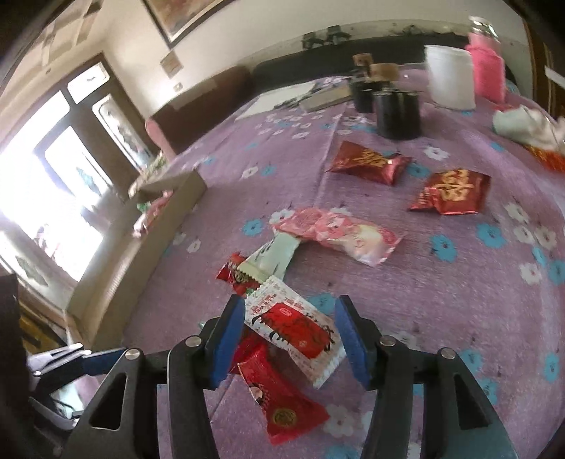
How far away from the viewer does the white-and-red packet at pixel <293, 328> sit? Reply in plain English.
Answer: Roughly 112 mm from the viewpoint.
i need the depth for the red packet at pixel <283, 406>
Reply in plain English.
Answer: The depth is 89 mm.
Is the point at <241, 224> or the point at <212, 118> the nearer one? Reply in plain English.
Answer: The closer one is the point at <241, 224>.
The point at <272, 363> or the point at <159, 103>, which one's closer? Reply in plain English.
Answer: It's the point at <272, 363>.
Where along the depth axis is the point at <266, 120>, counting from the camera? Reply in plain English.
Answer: About 400 mm from the camera.
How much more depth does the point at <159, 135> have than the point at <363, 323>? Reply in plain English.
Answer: It's 986 mm farther away.
